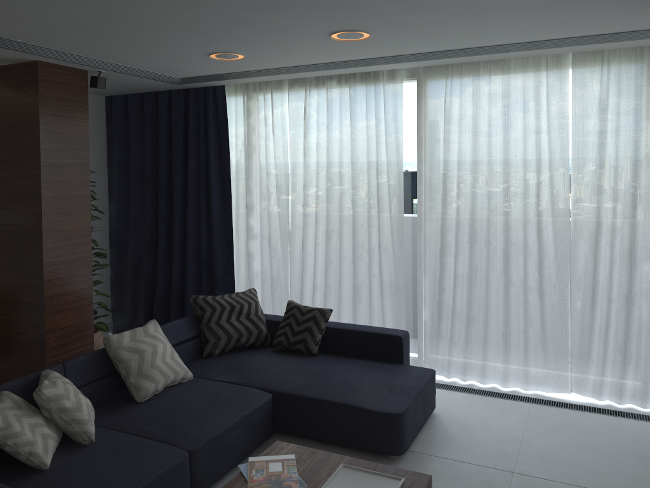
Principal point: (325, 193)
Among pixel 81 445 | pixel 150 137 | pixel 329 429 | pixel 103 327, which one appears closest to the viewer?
pixel 81 445

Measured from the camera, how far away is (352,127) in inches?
192

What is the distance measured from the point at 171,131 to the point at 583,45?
3876 millimetres

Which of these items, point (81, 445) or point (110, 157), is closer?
point (81, 445)

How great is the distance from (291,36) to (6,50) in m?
1.98

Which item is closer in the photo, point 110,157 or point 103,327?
point 103,327

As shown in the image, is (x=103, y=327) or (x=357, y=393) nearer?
(x=357, y=393)

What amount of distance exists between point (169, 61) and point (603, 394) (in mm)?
4048

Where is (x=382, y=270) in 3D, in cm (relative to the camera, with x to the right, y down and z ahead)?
(49, 66, 481)

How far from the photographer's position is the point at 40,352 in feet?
13.9

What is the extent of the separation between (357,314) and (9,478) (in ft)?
9.67

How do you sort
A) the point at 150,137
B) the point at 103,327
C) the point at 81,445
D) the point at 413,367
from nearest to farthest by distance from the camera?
the point at 81,445 → the point at 413,367 → the point at 103,327 → the point at 150,137

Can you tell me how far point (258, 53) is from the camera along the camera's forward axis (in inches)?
157

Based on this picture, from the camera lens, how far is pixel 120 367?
11.2 feet

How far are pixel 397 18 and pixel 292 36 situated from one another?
71cm

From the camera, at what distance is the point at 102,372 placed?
3.46 meters

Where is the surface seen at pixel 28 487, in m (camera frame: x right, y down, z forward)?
(-1.30, 1.29, 2.46)

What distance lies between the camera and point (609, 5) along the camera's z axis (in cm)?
291

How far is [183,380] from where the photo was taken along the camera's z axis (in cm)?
370

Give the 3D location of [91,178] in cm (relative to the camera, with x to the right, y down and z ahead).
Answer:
(-246, -16, 589)

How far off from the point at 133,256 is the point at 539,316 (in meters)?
4.04

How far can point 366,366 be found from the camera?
400cm

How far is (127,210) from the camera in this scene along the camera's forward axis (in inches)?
237
